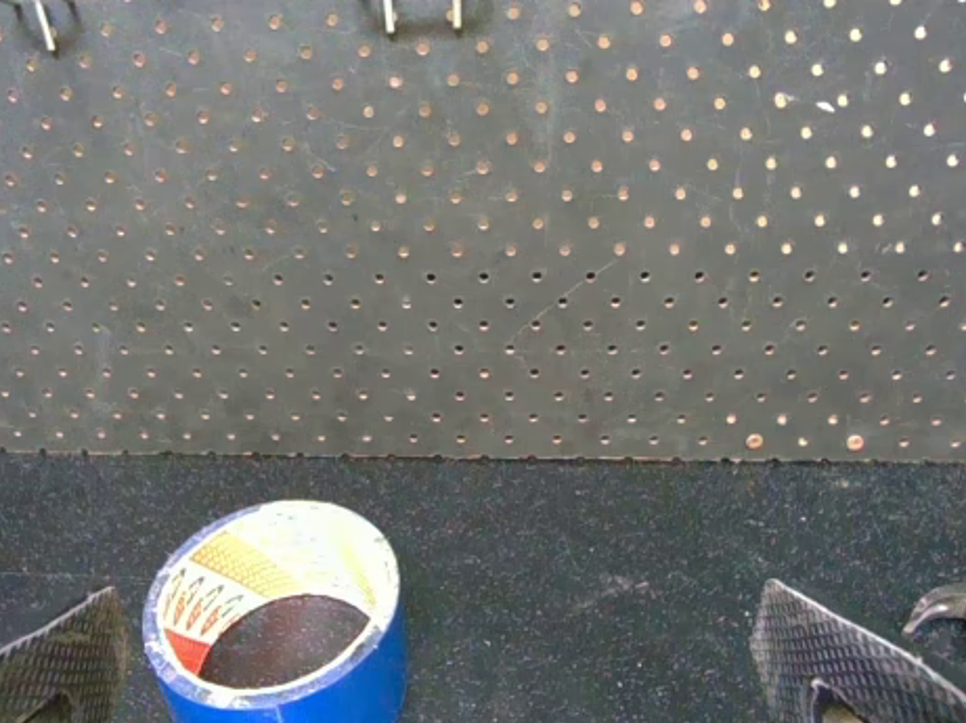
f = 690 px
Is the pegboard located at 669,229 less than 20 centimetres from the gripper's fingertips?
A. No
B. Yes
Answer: A. No
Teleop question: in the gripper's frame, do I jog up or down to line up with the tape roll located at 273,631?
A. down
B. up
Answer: A. down
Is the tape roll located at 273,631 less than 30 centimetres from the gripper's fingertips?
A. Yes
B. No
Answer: A. Yes
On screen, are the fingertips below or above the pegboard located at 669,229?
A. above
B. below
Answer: B. below
